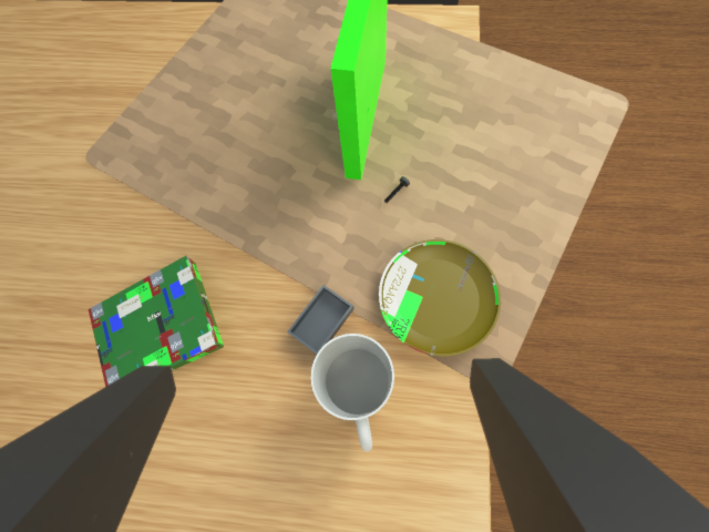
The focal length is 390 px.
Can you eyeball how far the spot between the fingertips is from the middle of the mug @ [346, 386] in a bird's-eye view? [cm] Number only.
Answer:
1.6
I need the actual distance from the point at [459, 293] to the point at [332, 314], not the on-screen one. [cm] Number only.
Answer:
14.7
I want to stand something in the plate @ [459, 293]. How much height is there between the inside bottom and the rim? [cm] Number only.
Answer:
1.3
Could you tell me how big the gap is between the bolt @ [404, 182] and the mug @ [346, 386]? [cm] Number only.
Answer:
18.1
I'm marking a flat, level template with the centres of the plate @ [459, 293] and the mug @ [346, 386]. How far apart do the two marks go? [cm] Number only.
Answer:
13.0
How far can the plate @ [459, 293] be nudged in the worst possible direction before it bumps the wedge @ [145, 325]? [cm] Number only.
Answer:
18.5
